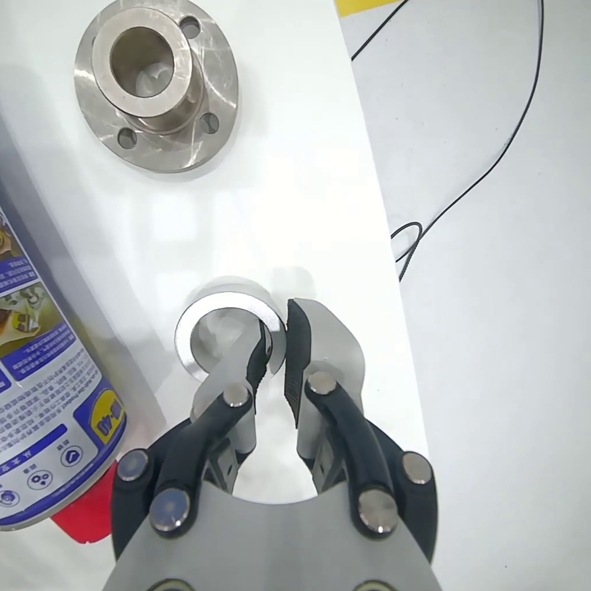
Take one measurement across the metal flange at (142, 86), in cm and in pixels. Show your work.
True size ~ 5.7 cm
Endpoints: (75, 86), (238, 86)
Size in pixels = 238 - 75 = 163 px
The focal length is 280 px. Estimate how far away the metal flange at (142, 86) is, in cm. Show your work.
Distance = focal length * true size / size in pixels = 280 * 5.7 / 163 = 9.8 cm
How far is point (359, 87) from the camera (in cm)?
59.3
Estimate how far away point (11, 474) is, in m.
0.084
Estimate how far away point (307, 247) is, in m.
0.130
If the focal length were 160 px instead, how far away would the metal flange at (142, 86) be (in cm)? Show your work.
Distance = focal length * true size / size in pixels = 160 * 5.7 / 163 = 5.6 cm
